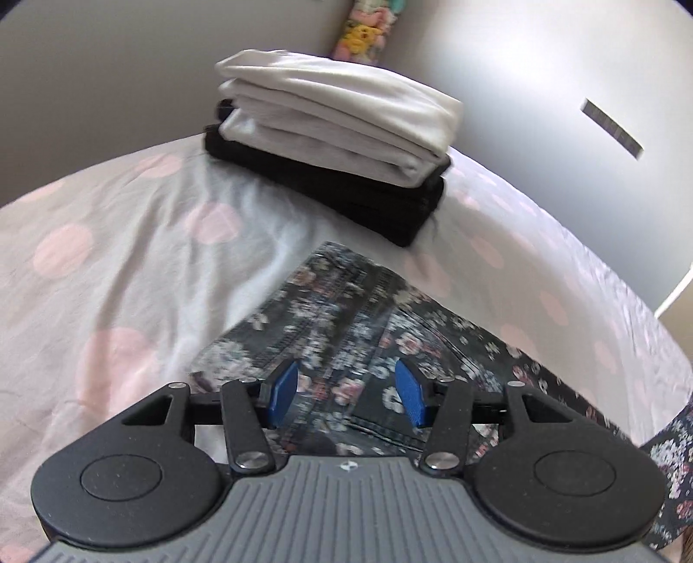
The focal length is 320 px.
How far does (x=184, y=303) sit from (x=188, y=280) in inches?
1.00

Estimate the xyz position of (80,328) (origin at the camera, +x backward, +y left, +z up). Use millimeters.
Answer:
(-180, 201, -29)

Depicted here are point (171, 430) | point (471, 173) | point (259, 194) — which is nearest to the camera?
point (171, 430)

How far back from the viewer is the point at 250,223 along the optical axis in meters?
0.338

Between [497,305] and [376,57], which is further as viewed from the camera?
[376,57]

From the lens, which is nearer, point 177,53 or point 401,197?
point 401,197

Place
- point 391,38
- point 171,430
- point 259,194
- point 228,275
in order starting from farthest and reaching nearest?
point 391,38
point 259,194
point 228,275
point 171,430

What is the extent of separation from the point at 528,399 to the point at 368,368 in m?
0.158

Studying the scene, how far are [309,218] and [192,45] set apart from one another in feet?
3.740

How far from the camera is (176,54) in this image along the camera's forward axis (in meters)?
0.852

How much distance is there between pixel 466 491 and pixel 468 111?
1952mm

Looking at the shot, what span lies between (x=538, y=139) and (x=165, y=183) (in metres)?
1.826

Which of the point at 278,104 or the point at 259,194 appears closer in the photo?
the point at 278,104

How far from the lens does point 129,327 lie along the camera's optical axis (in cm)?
20.3

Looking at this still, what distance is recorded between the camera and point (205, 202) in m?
0.336

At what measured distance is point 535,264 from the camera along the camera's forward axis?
0.565 m

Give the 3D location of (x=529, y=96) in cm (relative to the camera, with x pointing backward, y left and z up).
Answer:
(-133.9, -99.4, 106.5)

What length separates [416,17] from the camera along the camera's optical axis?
53.99 inches

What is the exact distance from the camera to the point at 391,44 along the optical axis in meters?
1.536

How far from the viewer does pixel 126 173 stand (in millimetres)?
323

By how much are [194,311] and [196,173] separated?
0.228 meters

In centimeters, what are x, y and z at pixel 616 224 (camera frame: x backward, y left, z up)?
(-136.7, -155.9, 38.3)

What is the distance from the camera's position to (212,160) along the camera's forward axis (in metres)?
0.407
